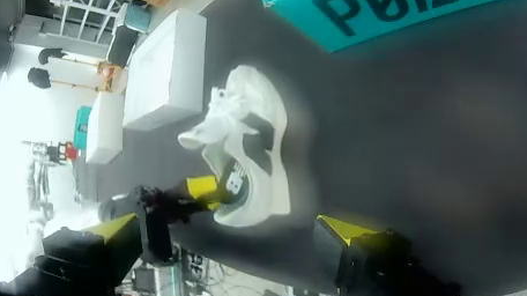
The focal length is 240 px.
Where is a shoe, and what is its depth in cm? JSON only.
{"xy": [239, 134], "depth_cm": 37.4}
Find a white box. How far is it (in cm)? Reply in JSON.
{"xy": [166, 65], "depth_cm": 59.2}
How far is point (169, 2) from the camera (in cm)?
293.6
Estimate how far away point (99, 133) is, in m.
1.08
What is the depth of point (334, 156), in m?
0.34
